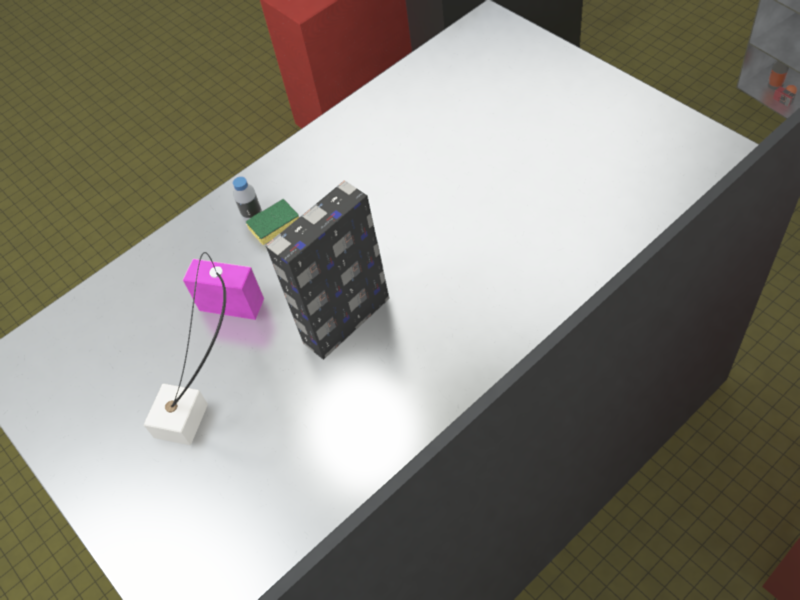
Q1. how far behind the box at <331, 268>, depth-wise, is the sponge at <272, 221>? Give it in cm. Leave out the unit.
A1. 33

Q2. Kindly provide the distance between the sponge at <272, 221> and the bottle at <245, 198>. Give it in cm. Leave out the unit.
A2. 7

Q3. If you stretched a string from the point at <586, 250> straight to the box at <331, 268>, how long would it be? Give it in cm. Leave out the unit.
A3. 55

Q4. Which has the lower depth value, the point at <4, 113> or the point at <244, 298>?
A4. point at <244, 298>

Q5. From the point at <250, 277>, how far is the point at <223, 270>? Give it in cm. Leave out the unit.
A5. 5

